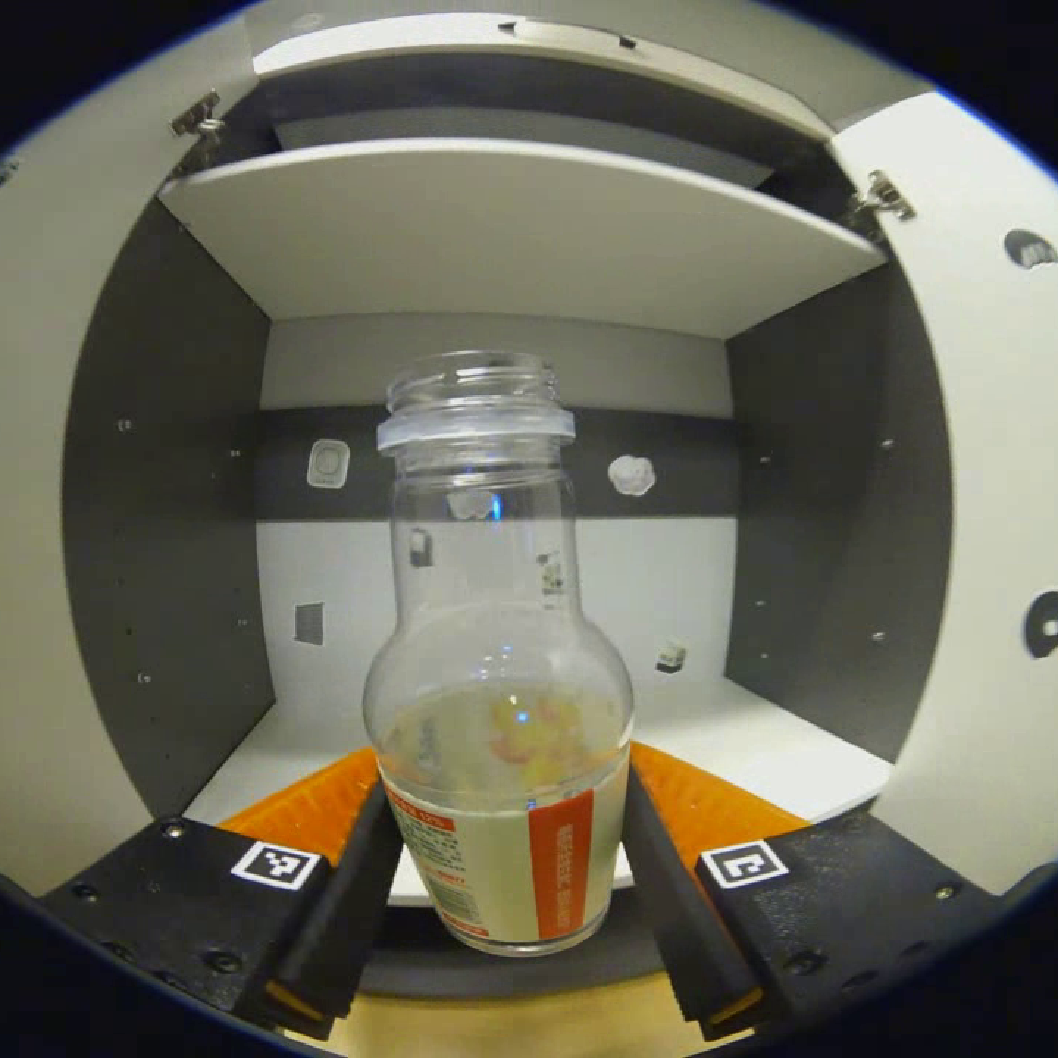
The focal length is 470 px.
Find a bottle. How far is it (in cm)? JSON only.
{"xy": [495, 692], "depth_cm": 8.8}
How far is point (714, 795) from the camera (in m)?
0.096
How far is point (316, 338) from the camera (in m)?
0.393
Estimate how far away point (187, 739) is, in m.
0.237
